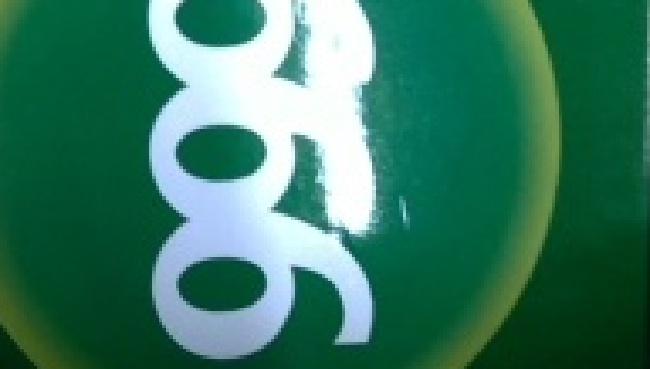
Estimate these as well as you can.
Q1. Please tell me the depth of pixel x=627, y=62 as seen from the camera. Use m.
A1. 0.072 metres.

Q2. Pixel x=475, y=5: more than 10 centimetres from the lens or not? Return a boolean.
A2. False

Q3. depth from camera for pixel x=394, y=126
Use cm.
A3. 6.6 centimetres.

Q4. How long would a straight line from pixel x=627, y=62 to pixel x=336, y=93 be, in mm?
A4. 27 millimetres.

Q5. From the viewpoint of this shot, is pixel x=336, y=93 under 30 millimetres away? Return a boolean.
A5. False

